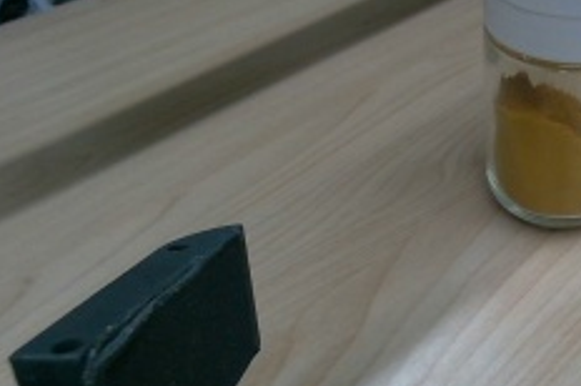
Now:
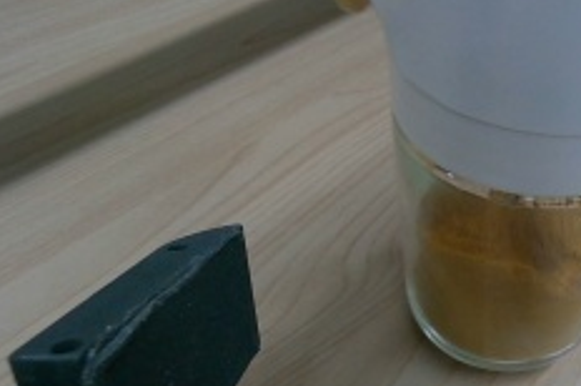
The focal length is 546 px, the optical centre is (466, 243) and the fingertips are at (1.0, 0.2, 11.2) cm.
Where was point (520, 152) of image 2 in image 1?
[556, 31]
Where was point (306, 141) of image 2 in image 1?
[413, 88]
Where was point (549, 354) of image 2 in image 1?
out of view
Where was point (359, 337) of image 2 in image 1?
[453, 209]
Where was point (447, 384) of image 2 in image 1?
[514, 238]
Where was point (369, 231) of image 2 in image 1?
[460, 145]
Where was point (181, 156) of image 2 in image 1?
[320, 99]
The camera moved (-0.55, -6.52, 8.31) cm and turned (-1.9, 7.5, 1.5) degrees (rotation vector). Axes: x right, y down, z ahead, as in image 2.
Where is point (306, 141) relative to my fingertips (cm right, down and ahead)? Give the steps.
In image 1: (413, 88)
Lens distortion: small
Without the rotation = (413, 88) rotated by (1.9, -7.5, -1.5) degrees = (334, 67)
Disparity in y = 67 - 141 = -74 px
Pixels from centre = 67 - 243 = -176 px
Depth = (focal length * move down - pixels from centre * move ahead) / disparity = (546 * (-6.52) - (-176) * 8.31) / (-74) = (-3559.92 - (-1462.56)) / (-74) = -2097.36 / (-74) = 28.3 cm
Right of the camera = (x - centre x) * depth / focal length = (306 - 466) * 28.3 / 546 = -8.3 cm
Down from the camera = (y - centre y) * depth / focal length = (141 - 243) * 28.3 / 546 = -5.3 cm
From the fingertips = (right, down, depth) - fingertips = (-8.3, -5.3, 28.3) - (1.0, 0.2, 11.2) = (-9.3, -5.5, 17.1) cm
Is that point where the fingertips would close? no
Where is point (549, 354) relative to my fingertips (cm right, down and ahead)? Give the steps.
In image 1: out of view, so can't triangulate
Estimated depth ~ 20.0 cm
Right of the camera = (x - centre x) * depth / focal length = (549 - 466) * 20.0 / 546 = 3.0 cm
Down from the camera = (y - centre y) * depth / focal length = (354 - 243) * 20.0 / 546 = 4.1 cm
From the fingertips = (right, down, depth) - fingertips = (3.0, 4.1, 20.0) - (1.0, 0.2, 11.2) = (2.0, 3.9, 8.8) cm
Is that point where the fingertips would close? no
